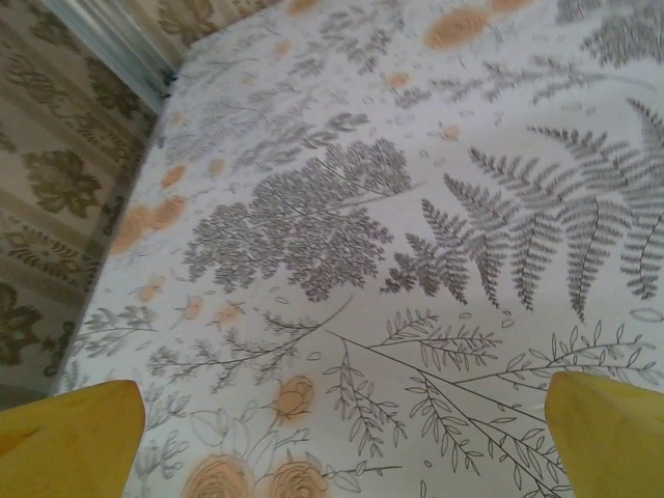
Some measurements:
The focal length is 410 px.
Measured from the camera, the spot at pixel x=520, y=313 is 6.4 inches away.
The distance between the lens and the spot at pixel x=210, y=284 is 9.7 inches.
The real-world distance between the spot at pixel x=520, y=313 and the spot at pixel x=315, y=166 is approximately 6.0 inches.
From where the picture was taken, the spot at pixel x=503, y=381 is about 6.0 inches away.
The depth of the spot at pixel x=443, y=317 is 6.9 inches.
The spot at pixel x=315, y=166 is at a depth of 10.2 inches.
